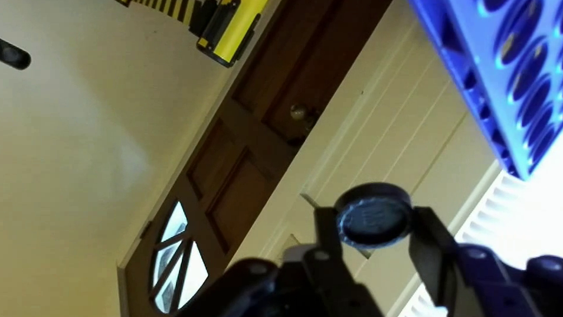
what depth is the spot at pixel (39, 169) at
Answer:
Its depth is about 1.738 m.
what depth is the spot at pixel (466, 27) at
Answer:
Its depth is about 0.122 m.
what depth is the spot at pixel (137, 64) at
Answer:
Its depth is about 1.748 m.
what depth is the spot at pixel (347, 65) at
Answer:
Its depth is about 1.201 m.
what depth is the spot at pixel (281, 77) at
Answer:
Its depth is about 1.504 m.
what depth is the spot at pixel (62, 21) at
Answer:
Its depth is about 1.607 m.
